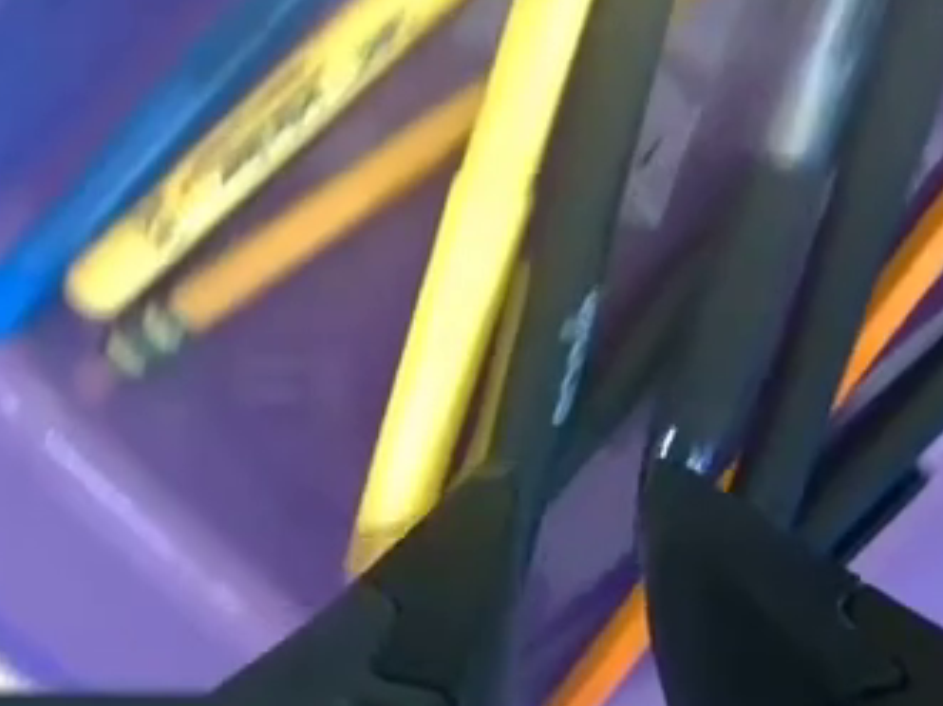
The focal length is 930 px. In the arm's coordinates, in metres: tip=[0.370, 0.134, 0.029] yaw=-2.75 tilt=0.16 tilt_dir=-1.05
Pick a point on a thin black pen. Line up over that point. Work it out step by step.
Thin black pen: at (588, 260)
Where the gripper would land: (576, 455)
Offset right in the image ≈ 0.000 m
Offset up in the image ≈ 0.027 m
Image right, in the arm's axes = (cos(yaw), sin(yaw)) = (cos(-2.75), sin(-2.75)) = (-0.924, -0.382)
Image up, in the arm's axes = (-sin(yaw), cos(yaw)) = (0.382, -0.924)
Move = offset right × image right + offset up × image up = 0.000 × (-0.924, -0.382) + 0.027 × (0.382, -0.924) = (0.010, -0.025) m
New position = tip + move = (0.370, 0.134) + (0.010, -0.025) = (0.380, 0.109) m
Distance to move = √(0.010² + (-0.025)²) = 0.027 m
Lined up before moving (within 0.02 m)? 0.027 ≥ 0.02, so no
